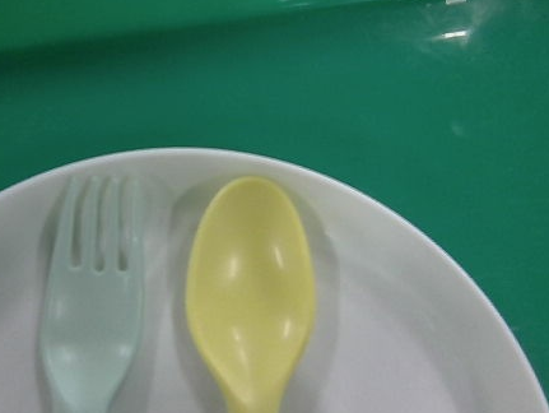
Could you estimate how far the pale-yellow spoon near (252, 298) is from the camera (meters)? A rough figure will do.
~0.15 m
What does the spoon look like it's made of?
Smooth, glossy plastic
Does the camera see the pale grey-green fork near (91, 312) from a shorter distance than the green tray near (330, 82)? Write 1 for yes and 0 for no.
1
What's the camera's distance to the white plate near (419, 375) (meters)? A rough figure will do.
~0.16 m
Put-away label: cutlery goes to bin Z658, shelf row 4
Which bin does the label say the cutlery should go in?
The label says the cutlery goes in bin Z658.
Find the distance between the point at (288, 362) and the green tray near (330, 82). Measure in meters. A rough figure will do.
~0.08 m
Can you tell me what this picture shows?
A pale green fork and a yellow spoon lie side by side on a round white plate, which sits on a shiny green surface.
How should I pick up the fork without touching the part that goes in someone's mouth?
Hold it by the handle and keep away from the tines.
